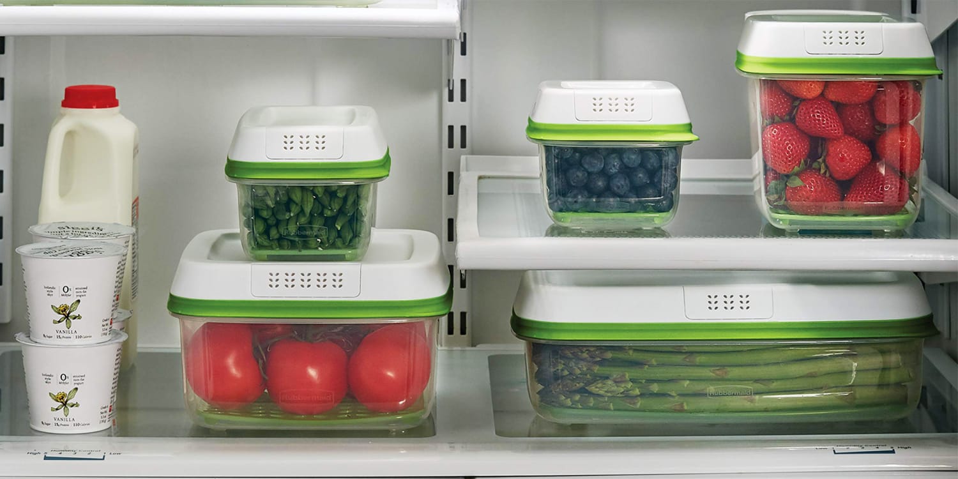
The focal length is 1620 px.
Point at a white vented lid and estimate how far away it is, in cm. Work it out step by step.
Position in the image: (720, 304)
Opposite edges: (515, 304), (927, 304)
Apparent span = 927 - 515 = 412 px
Physical span ≈ 31.1 cm
Distance from the camera = focal length × physical span / apparent span = 1620 × 31.1 / 412 = 122.3 cm
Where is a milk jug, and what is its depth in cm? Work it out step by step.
Position in the image: (96, 175)
Opposite edges: (76, 85), (130, 363)
Apparent span = √((130 - 76)² + (363 - 85)²) = 283 px
Physical span ≈ 23.8 cm
Distance from the camera = focal length × physical span / apparent span = 1620 × 23.8 / 283 = 136.2 cm
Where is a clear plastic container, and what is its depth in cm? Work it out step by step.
Position in the image: (724, 381)
Opposite edges: (529, 381), (919, 379)
Apparent span = √((919 - 529)² + (381 - 379)²) = 390 px
Physical span ≈ 29.9 cm
Distance from the camera = focal length × physical span / apparent span = 1620 × 29.9 / 390 = 124.2 cm
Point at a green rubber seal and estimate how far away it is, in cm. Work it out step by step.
Position in the image: (718, 331)
Opposite edges: (515, 331), (937, 331)
Apparent span = 937 - 515 = 422 px
Physical span ≈ 31.9 cm
Distance from the camera = focal length × physical span / apparent span = 1620 × 31.9 / 422 = 122.5 cm
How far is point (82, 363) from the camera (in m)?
1.23
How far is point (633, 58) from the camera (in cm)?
148.0
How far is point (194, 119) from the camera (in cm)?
147.3
